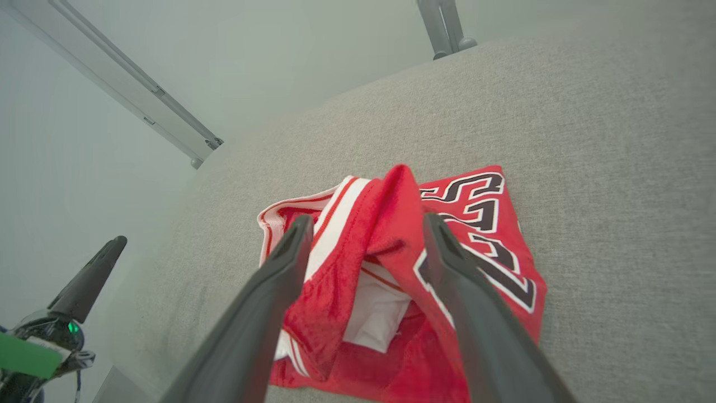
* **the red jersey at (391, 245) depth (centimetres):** 13
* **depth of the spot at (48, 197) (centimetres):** 77
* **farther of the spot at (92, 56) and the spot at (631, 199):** spot at (92, 56)
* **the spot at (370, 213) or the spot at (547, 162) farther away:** spot at (547, 162)
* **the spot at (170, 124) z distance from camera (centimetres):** 108
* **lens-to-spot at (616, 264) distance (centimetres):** 15
